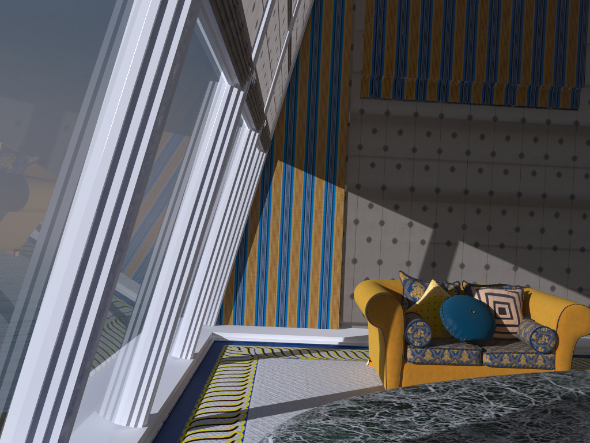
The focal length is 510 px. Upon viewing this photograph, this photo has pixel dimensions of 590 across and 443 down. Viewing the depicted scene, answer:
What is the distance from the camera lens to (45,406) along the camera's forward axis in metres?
1.57

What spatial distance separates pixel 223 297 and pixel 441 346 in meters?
2.89

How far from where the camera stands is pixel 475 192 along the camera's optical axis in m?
6.22

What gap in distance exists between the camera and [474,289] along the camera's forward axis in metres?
4.57

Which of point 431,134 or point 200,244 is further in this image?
point 431,134

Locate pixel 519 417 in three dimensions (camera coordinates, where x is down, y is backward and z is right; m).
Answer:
(0.33, -0.90, 0.37)

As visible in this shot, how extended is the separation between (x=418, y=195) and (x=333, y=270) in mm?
1381

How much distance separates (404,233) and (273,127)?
2022 mm

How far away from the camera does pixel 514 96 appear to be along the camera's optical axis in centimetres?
615

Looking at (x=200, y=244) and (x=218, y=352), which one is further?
(x=218, y=352)

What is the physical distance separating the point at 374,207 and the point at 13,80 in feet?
64.0

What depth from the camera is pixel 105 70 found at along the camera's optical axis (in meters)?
21.9

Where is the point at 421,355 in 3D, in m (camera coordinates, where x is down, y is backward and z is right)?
(1.01, -4.05, 0.92)

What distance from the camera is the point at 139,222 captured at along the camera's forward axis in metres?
21.6

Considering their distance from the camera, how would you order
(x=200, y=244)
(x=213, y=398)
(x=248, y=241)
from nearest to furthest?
1. (x=200, y=244)
2. (x=213, y=398)
3. (x=248, y=241)

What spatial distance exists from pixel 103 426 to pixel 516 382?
6.18 meters

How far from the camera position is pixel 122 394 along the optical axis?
22.3ft

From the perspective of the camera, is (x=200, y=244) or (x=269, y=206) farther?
(x=269, y=206)

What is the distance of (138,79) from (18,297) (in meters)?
21.5

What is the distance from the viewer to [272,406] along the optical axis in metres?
3.76

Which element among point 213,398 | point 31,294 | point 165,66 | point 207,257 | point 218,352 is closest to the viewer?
point 165,66

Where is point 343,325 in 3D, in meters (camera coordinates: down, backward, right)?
(1.20, -6.28, 0.46)

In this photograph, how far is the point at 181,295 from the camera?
3.09 m
